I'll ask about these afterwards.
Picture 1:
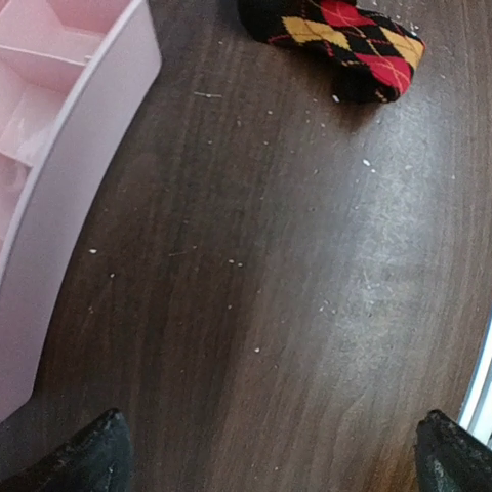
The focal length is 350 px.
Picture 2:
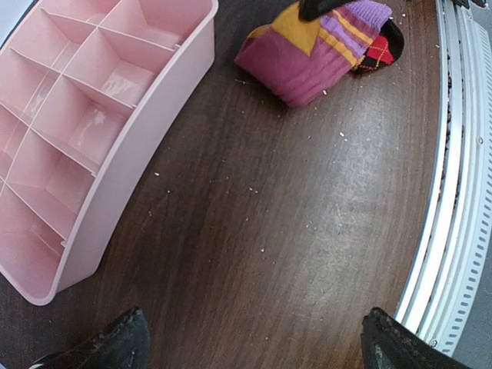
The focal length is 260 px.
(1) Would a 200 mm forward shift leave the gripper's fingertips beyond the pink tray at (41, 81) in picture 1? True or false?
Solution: True
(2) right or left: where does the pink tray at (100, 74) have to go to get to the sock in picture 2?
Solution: Right
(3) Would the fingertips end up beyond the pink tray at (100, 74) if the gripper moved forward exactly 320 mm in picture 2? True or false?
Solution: True
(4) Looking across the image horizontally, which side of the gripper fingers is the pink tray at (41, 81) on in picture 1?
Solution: Left
